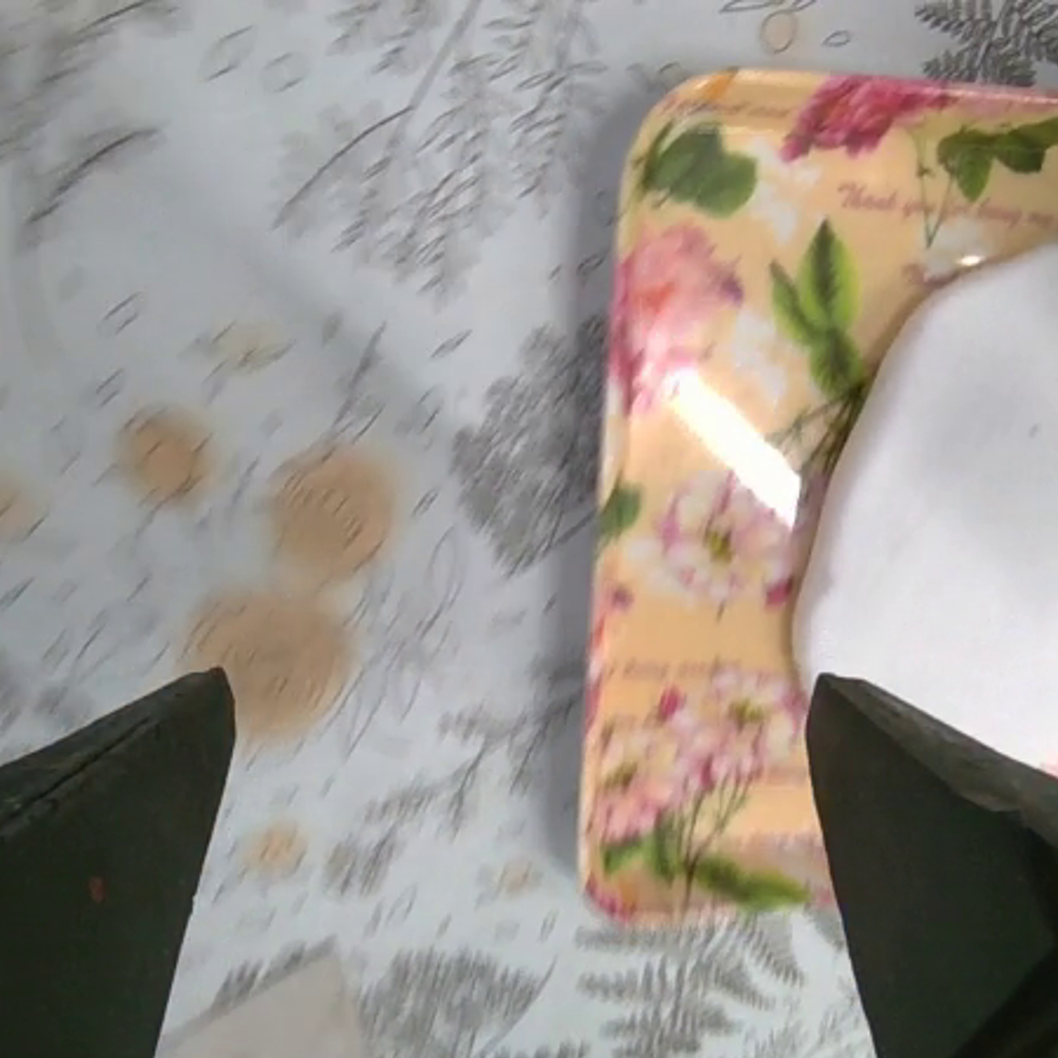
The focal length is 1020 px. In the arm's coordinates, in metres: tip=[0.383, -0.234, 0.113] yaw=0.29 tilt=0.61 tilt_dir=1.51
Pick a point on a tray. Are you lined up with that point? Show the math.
Tray: pixel (824, 189)
Spot straight below the gripper: (426, 532)
Error right in the image ≈ 0.092 m
Error up in the image ≈ 0.079 m
Image right, in the arm's axes = (cos(yaw), sin(yaw)) = (cos(0.29), sin(0.29)) = (0.958, 0.286)
Image up, in the arm's axes = (-sin(yaw), cos(yaw)) = (-0.286, 0.958)
Move = error right * image right + error up * image up = 0.092 * (0.958, 0.286) + 0.079 * (-0.286, 0.958) = (0.066, 0.102) m
Target = tip + move = (0.383, -0.234) + (0.066, 0.102) = (0.449, -0.132) m
Distance to move = sqrt(0.066^2 + 0.102^2) = 0.121 m
Lined up (within 0.02 m)? 0.121 >= 0.02, so no
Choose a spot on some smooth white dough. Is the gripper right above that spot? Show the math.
Smooth white dough: pixel (1002, 570)
Spot straight below the gripper: (426, 532)
Error right in the image ≈ 0.152 m
Error up in the image ≈ -0.016 m
Image right, in the arm's axes = (cos(yaw), sin(yaw)) = (cos(0.29), sin(0.29)) = (0.958, 0.286)
Image up, in the arm's axes = (-sin(yaw), cos(yaw)) = (-0.286, 0.958)
Move = error right * image right + error up * image up = 0.152 * (0.958, 0.286) + (-0.016) * (-0.286, 0.958) = (0.150, 0.028) m
Target = tip + move = (0.383, -0.234) + (0.150, 0.028) = (0.533, -0.206) m
Distance to move = sqrt(0.150^2 + 0.028^2) = 0.153 m
Lined up (within 0.02 m)? 0.153 >= 0.02, so no
